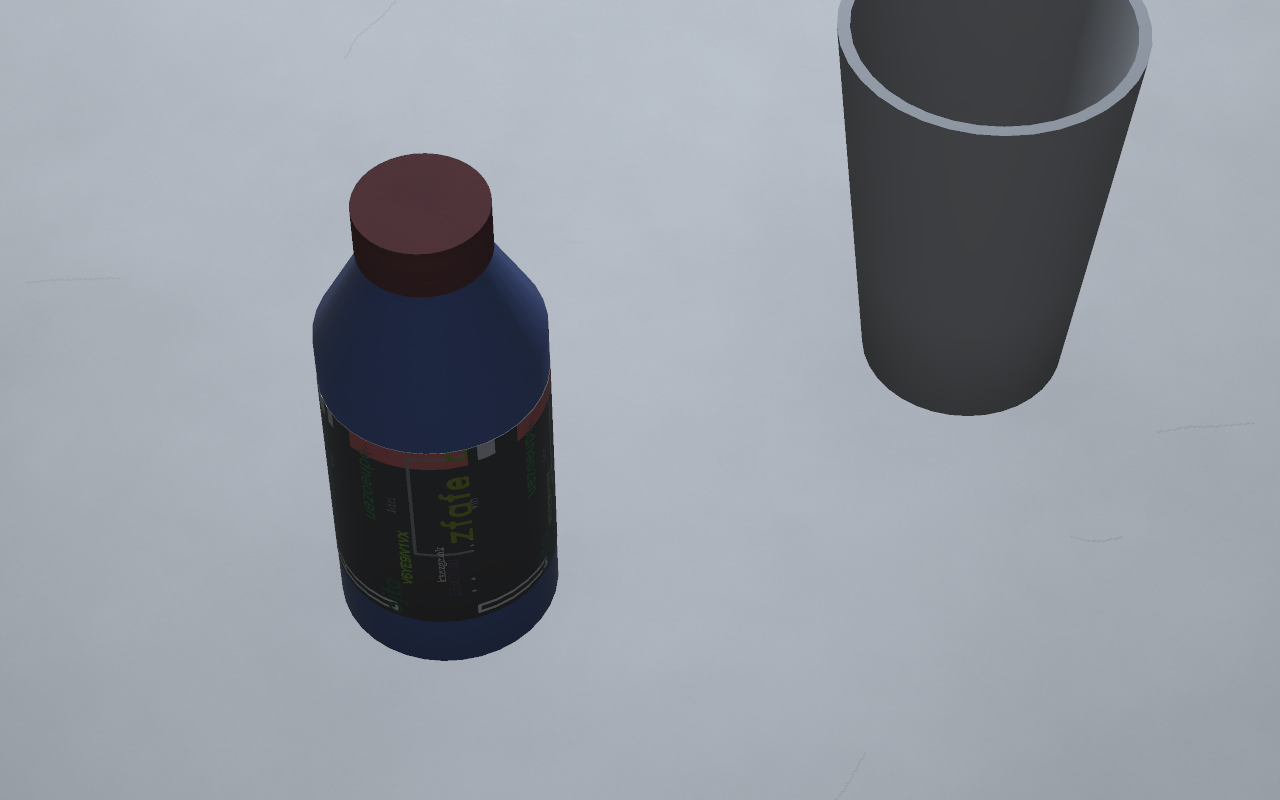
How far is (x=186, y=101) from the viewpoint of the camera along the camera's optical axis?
34.08 inches

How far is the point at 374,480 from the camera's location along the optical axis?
69.5 cm

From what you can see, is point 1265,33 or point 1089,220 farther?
point 1265,33

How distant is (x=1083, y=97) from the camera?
29.99 inches

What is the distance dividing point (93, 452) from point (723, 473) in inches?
6.14

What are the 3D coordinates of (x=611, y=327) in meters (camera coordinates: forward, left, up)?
(0.809, 0.007, 0.019)

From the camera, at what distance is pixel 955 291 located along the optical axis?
2.456 ft

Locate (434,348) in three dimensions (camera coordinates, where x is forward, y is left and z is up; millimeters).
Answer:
(668, 43, 11)

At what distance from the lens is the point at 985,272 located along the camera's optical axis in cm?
74.1

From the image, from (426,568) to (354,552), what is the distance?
0.066ft

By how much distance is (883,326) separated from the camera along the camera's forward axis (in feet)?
2.546

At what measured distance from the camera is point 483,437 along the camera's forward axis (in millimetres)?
683

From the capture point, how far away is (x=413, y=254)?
0.652 m

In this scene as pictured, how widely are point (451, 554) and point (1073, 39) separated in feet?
0.641

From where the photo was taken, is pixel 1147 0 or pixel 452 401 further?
pixel 1147 0

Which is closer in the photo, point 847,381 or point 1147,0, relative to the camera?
point 847,381

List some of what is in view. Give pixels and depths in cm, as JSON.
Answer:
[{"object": "bottle", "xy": [437, 418], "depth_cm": 67.5}]

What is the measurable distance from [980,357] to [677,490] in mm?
81
